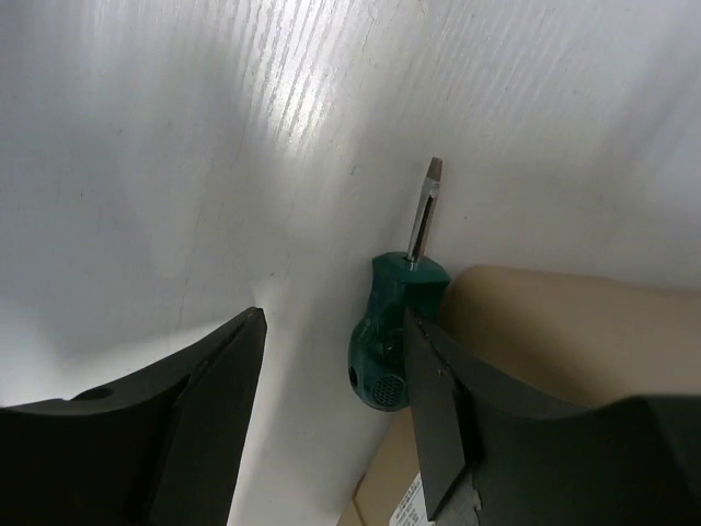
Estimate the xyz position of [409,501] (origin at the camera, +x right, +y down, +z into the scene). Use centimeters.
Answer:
(2.6, 10.3, 18.9)

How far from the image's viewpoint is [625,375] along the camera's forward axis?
11.8cm

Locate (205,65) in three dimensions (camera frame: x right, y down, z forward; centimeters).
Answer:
(-3.7, -5.2, 10.8)

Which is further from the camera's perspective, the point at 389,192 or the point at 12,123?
the point at 389,192

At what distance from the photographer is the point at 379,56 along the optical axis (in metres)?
0.12

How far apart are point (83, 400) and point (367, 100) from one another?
106 millimetres

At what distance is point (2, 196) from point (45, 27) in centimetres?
4.2

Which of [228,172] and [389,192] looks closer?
[228,172]

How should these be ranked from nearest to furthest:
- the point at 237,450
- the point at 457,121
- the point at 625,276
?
the point at 237,450, the point at 457,121, the point at 625,276

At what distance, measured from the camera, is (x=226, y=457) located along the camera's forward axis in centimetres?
10.6

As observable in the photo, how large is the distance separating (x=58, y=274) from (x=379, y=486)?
0.17 metres

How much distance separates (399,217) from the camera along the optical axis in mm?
157

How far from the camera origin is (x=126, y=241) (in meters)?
0.12

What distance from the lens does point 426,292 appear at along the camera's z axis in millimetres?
150

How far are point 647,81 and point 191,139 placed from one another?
17.6cm

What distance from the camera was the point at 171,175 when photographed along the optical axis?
0.12m

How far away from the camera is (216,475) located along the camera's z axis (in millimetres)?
98

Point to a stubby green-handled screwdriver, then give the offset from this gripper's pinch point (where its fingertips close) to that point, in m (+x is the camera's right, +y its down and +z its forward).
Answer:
(386, 323), offset (0.019, 0.003, 0.004)

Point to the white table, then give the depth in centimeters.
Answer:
[197, 132], 11.5 centimeters
